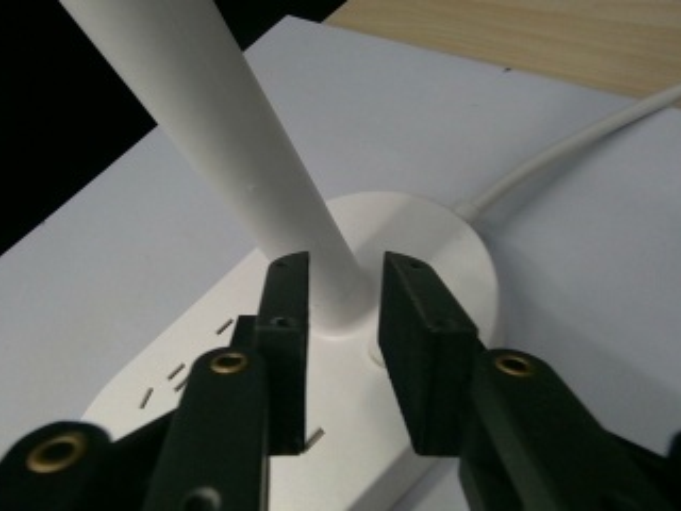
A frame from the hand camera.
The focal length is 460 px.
What's nearer the camera in this picture, the stem @ (x=275, y=201) or the point at (x=452, y=424)?
[A] the stem @ (x=275, y=201)
[B] the point at (x=452, y=424)
B
Of the two, the point at (x=241, y=241) and the point at (x=96, y=43), which one is farther back?
[A] the point at (x=96, y=43)
[B] the point at (x=241, y=241)
B
Distance of the stem @ (x=275, y=201) relative to the point at (x=56, y=286)?
[A] 231 mm
[B] 162 mm
A
Between the point at (x=675, y=137) and the point at (x=56, y=286), which is nearer the lens?
[A] the point at (x=56, y=286)
[B] the point at (x=675, y=137)
B
